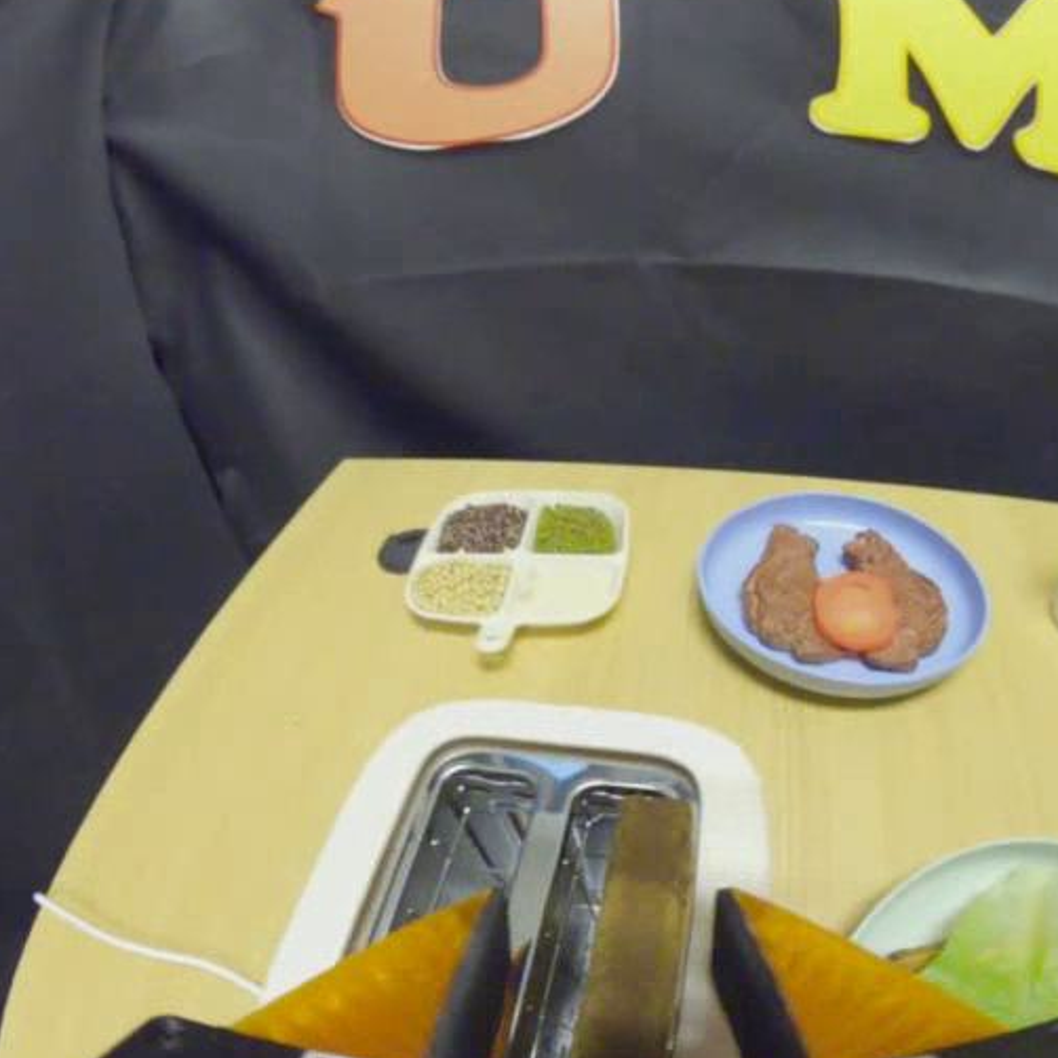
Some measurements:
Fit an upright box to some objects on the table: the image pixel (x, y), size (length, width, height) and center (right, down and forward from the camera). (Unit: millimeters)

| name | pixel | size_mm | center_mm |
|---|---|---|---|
| white divided dish | [540, 589] | [141, 125, 17] | [-6, 40, 468] |

